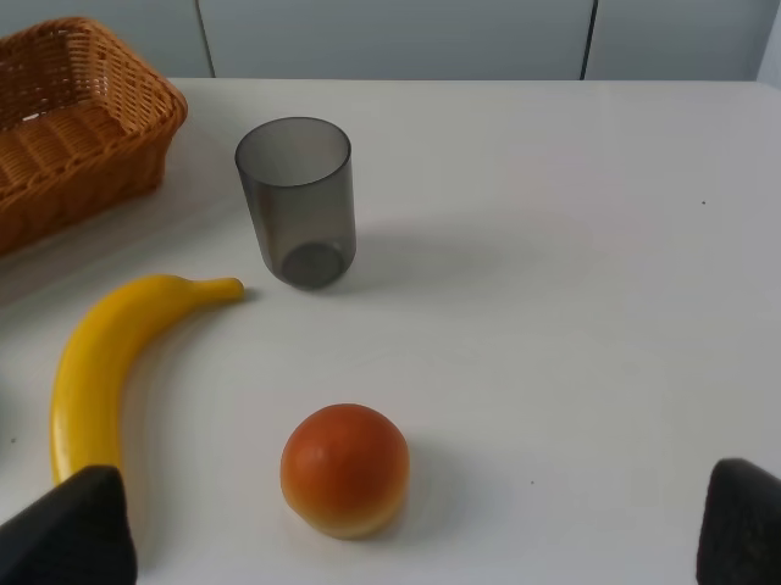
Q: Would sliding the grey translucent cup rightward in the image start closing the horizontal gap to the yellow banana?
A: no
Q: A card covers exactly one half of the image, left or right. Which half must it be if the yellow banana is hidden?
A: left
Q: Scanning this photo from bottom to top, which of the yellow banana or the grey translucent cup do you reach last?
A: the grey translucent cup
